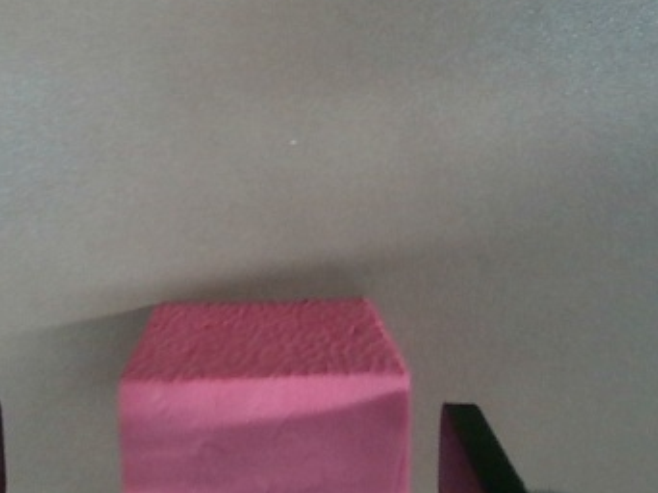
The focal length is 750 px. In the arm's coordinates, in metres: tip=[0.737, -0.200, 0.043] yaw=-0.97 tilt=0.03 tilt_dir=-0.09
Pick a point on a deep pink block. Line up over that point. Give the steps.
Deep pink block: pixel (264, 411)
Spot straight below the gripper: (220, 446)
Error right in the picture ≈ 0.009 m
Error up in the picture ≈ 0.013 m
Picture right, in the arm's axes = (cos(yaw), sin(yaw)) = (cos(-0.97), sin(-0.97)) = (0.565, -0.825)
Picture up, in the arm's axes = (-sin(yaw), cos(yaw)) = (0.825, 0.565)
Move = error right × picture right + error up × picture up = 0.009 × (0.565, -0.825) + 0.013 × (0.825, 0.565) = (0.016, 0.000) m
Target = tip + move = (0.737, -0.200) + (0.016, 0.000) = (0.753, -0.200) m
Length of the move = √(0.016² + 0.000²) = 0.016 m
Lined up already (within 0.02 m)? 0.016 < 0.02, so yes
